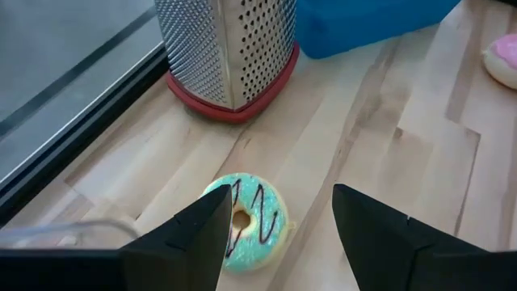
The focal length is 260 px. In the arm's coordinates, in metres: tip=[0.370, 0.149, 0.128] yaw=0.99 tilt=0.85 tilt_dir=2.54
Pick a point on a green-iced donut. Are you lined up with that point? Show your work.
Green-iced donut: pixel (248, 220)
Going straight down, the gripper lands at: (270, 239)
Offset right in the picture ≈ -0.018 m
Offset up in the picture ≈ 0.017 m
Picture right, in the arm's axes = (cos(yaw), sin(yaw)) = (cos(0.99), sin(0.99)) = (0.549, 0.836)
Picture up, in the arm's axes = (-sin(yaw), cos(yaw)) = (-0.836, 0.549)
Move = offset right · picture right + offset up · picture up = -0.018 · (0.549, 0.836) + 0.017 · (-0.836, 0.549) = (-0.024, -0.006) m
New position = tip + move = (0.370, 0.149) + (-0.024, -0.006) = (0.346, 0.143) m
Length of the move = √((-0.024)² + (-0.006)²) = 0.025 m
Lined up (within 0.02 m)? 0.025 ≥ 0.02, so no
